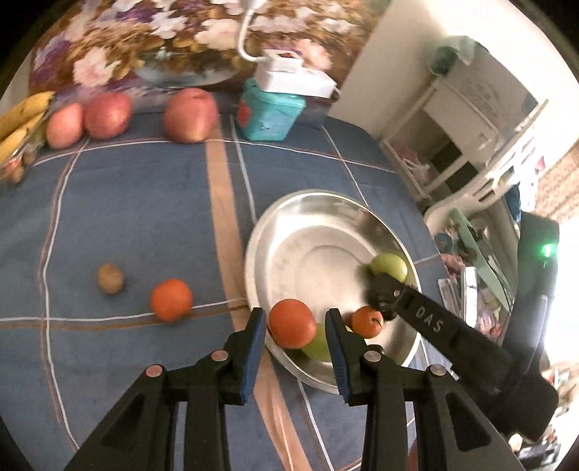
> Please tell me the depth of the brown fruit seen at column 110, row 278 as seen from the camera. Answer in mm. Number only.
138
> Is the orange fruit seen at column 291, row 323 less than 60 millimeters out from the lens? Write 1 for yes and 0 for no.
0
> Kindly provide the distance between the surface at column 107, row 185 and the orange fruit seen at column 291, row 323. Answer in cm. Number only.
24.5
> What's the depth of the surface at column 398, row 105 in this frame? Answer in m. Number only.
0.464
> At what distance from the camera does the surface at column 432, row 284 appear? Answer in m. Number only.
0.344
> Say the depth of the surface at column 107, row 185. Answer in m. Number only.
0.178
